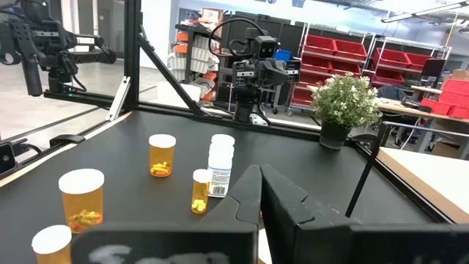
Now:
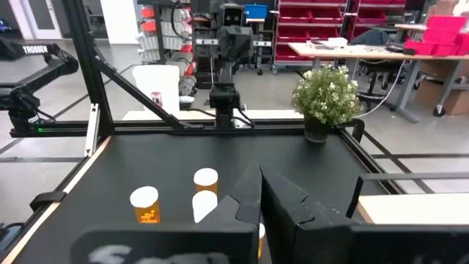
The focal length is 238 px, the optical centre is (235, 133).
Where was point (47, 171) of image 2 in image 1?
hidden
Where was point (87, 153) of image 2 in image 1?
[109, 118]
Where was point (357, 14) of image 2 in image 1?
[375, 72]
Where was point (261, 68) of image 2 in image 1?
[277, 108]
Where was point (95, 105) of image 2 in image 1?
[127, 78]
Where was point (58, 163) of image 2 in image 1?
hidden
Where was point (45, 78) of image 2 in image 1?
[87, 57]
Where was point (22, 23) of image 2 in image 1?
hidden
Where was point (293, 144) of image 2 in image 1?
[307, 147]
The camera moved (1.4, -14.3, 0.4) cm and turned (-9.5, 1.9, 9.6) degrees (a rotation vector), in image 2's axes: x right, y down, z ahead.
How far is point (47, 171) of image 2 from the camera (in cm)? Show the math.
Match in image 1: hidden, so can't triangulate
Estimated depth ≈ 192.7 cm
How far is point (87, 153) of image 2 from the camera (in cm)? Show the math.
Match in image 1: (109, 118)
Lens distortion: small
Without the rotation = (109, 118) rotated by (9.5, -1.9, -9.6) degrees = (92, 100)
Parallax in y = 100 - 153 = -53 px
Pixels from centre = 100 - 133 = -33 px
Depth = (focal length · move down - pixels from centre · move ahead) / parallax = (238 · (-14.3) - (-33) · 0.4) / (-53) = (-3403.4 - (-13.2)) / (-53) = -3390.2 / (-53) = 64.0 cm
